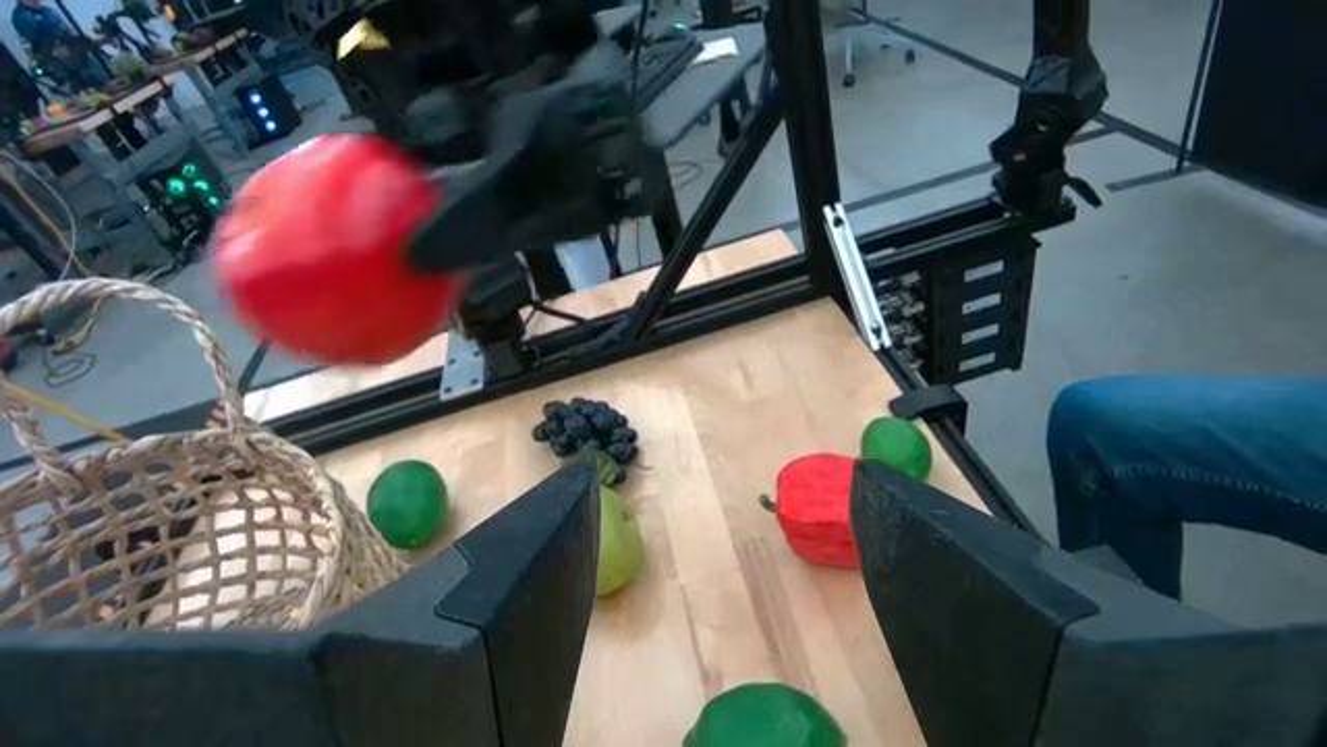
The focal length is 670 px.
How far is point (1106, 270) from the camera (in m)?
1.92
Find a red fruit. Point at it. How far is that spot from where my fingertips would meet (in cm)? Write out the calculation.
Where the fingertips would meet: pixel (731, 497), depth ≈ 11.0 cm
Red fruit: pixel (324, 289), depth ≈ 21.3 cm
Forward = object depth - fingertip depth = 21.3 - 11.0 = 10.3 cm
Right of the fingertips ≈ -12.0 cm
Down from the fingertips ≈ -4.8 cm
Straight-line distance = sqrt(forward^2 + right^2 + down^2) = sqrt(10.3^2 + (-12.0)^2 + (-4.8)^2) = 16.5 cm
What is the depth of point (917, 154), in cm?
289.6
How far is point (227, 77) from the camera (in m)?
5.09
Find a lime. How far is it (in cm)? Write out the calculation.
Position in the image: (407, 490)
Edge pixels: (379, 474), (437, 531)
Size in the image = sqrt((437 - 379)^2 + (531 - 474)^2) = 81 px
Real size ≈ 7.1 cm
Distance = focal length * real size / size in the image = 670 * 7.1 / 81 = 58.7 cm
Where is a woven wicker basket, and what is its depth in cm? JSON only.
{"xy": [168, 528], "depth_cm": 43.0}
